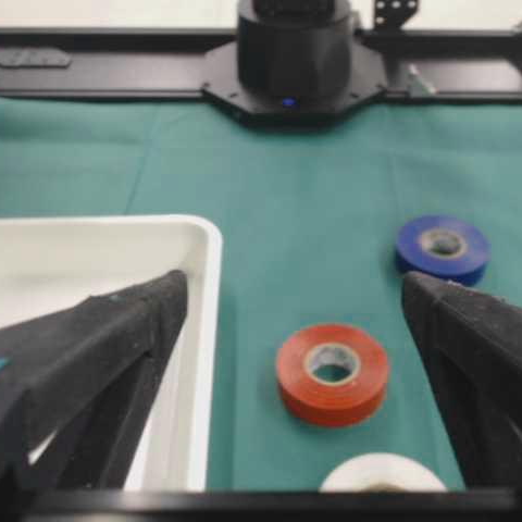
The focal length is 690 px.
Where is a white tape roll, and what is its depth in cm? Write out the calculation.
Position in the image: (371, 472)
Edges: (332, 473), (432, 473)
Apparent size = 432 - 332 = 100 px
True size ≈ 5.7 cm
Distance = focal length * true size / apparent size = 690 * 5.7 / 100 = 39.3 cm
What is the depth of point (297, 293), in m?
0.534
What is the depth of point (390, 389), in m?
0.463
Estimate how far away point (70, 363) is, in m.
0.103
